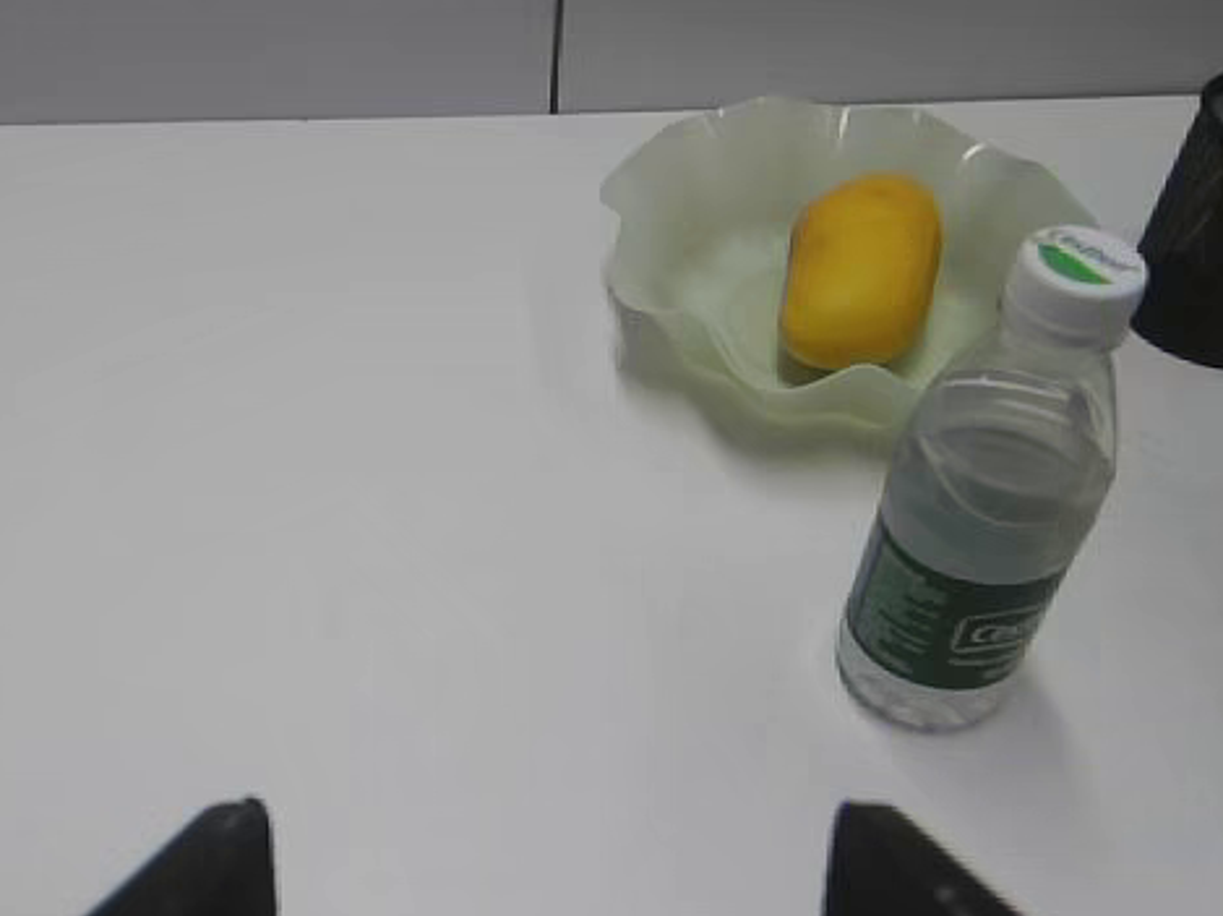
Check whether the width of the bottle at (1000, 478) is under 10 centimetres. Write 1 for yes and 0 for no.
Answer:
1
